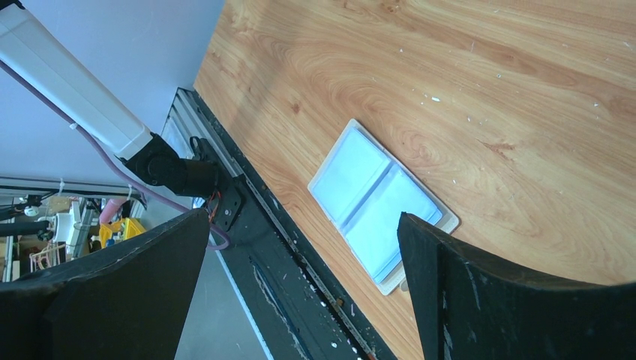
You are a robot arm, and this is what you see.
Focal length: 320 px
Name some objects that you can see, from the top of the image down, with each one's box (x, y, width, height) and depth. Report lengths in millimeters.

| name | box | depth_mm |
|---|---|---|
| light blue sticky notepad | [308, 120, 134, 173] | 331 |
| yellow plastic bin | [99, 218, 47, 30] | 785 |

